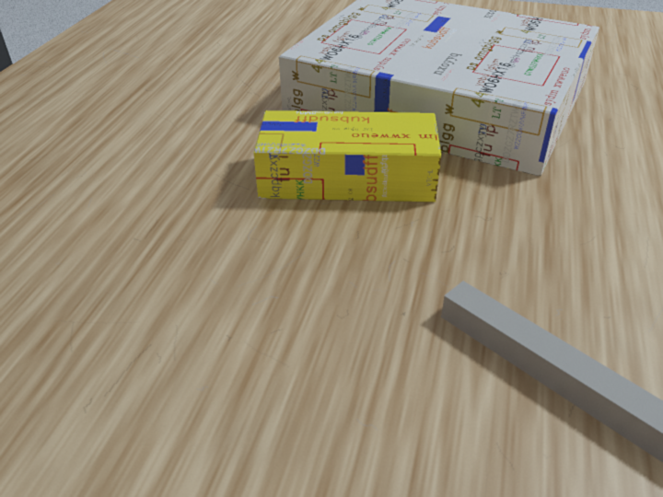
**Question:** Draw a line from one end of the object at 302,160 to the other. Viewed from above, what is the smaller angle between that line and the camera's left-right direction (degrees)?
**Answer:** 3

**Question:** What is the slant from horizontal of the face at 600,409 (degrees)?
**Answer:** 90

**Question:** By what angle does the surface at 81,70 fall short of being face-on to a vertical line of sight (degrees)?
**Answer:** 0

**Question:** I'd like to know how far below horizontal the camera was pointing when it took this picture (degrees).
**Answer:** 40

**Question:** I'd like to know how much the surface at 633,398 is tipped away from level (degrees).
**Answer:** 0

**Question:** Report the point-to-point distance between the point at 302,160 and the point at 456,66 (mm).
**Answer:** 111

